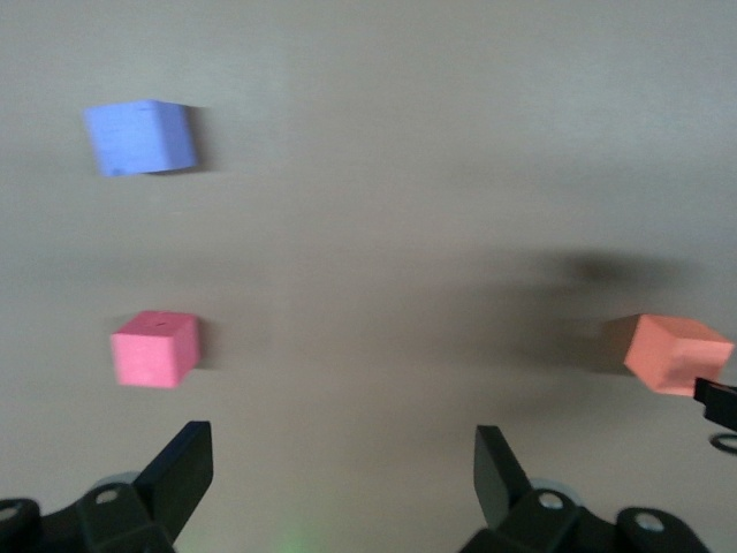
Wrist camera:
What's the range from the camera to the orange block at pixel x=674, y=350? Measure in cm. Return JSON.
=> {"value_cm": 43.6}
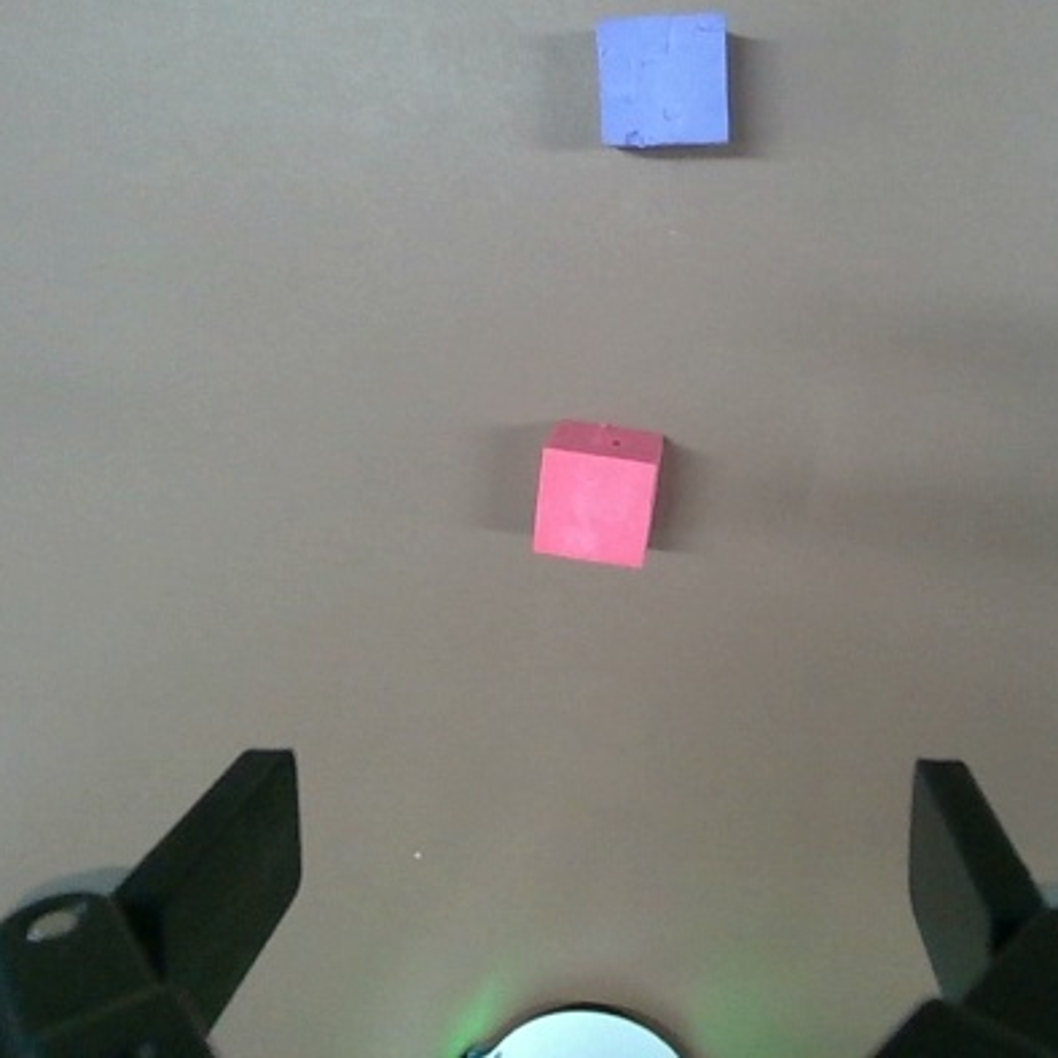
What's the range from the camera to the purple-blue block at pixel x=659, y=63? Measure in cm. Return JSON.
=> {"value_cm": 49.4}
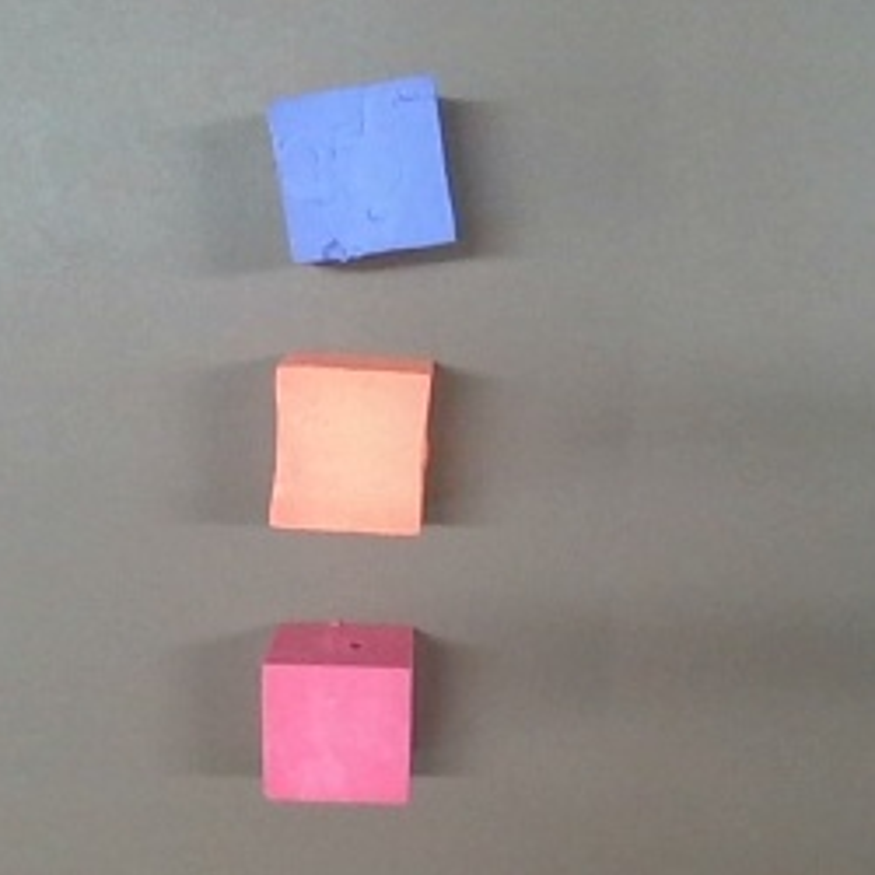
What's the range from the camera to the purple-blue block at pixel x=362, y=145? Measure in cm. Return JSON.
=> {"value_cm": 49.2}
